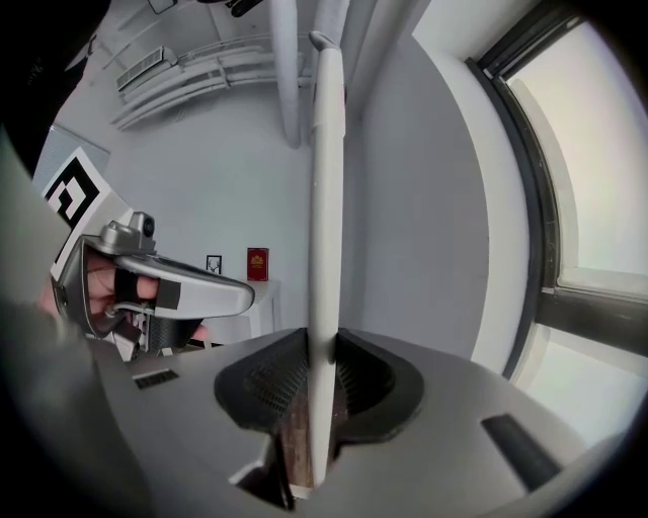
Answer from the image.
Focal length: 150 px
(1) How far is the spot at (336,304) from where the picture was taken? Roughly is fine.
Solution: It's about 10 centimeters away.
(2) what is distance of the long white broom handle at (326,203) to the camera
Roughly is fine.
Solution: Its depth is about 9 centimeters.
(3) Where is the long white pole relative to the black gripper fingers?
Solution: Between them
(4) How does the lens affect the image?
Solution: Wide-angle fisheye distortion with dark corners
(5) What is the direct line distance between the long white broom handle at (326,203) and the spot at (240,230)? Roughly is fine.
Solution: Straight line: 139 centimeters.
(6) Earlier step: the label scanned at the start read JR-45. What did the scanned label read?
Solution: JR-45
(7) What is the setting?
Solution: It is an indoor room with pale walls and a window on the right.
